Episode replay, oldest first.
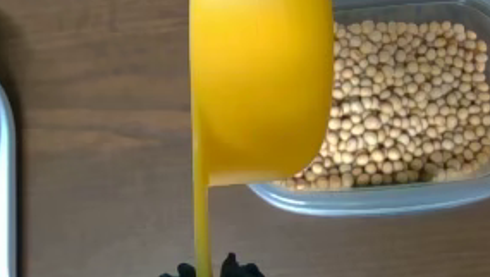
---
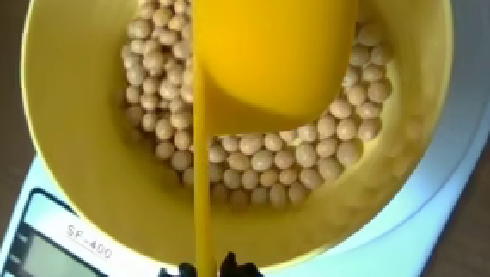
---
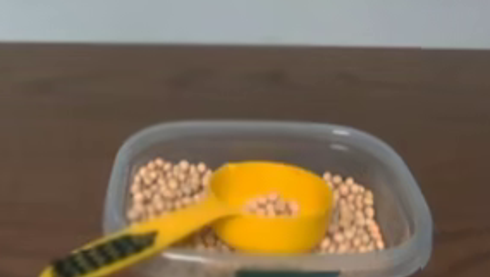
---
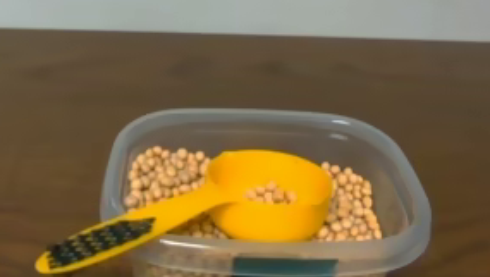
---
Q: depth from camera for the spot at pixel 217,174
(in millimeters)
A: 302
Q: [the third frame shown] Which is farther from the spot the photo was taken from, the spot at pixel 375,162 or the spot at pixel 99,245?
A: spot at pixel 375,162
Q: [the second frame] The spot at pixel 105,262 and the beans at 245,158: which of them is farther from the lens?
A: spot at pixel 105,262
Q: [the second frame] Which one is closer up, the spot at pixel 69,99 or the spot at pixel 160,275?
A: spot at pixel 69,99
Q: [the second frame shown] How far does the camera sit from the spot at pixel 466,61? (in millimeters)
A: 174
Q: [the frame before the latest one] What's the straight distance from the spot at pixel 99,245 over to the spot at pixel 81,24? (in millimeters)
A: 412
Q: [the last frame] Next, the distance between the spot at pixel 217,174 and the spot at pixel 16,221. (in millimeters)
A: 140
